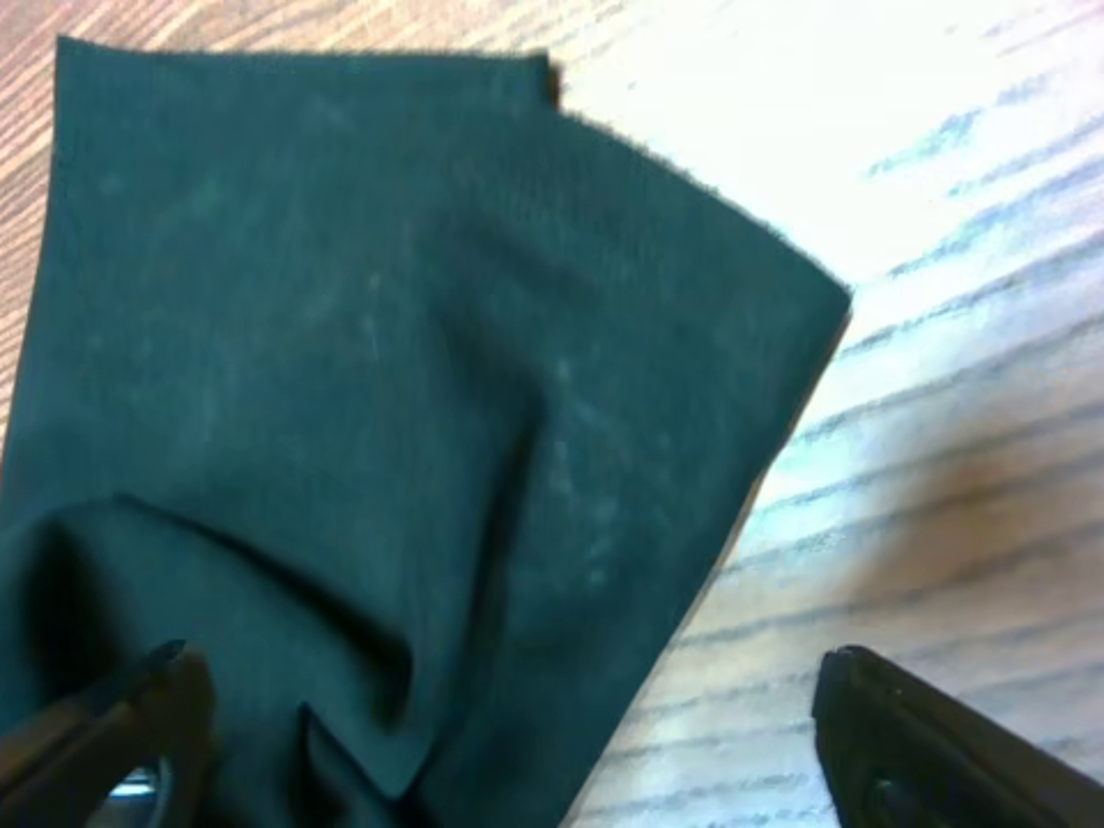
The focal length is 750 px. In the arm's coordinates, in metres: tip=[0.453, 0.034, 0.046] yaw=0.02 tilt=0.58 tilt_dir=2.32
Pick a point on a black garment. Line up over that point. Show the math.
Black garment: at (422, 355)
Going straight down, the gripper lands at: (620, 590)
Error right in the picture ≈ -0.043 m
Error up in the picture ≈ 0.046 m
Picture right, in the arm's axes = (cos(yaw), sin(yaw)) = (cos(0.02), sin(0.02)) = (1.000, 0.020)
Picture up, in the arm's axes = (-sin(yaw), cos(yaw)) = (-0.020, 1.000)
Move = error right × picture right + error up × picture up = -0.043 × (1.000, 0.020) + 0.046 × (-0.020, 1.000) = (-0.044, 0.045) m
Goal = tip + move = (0.453, 0.034) + (-0.044, 0.045) = (0.409, 0.079) m
Distance to move = √((-0.044)² + 0.045²) = 0.063 m
Lined up before the move (within 0.02 m)? 0.063 ≥ 0.02, so no
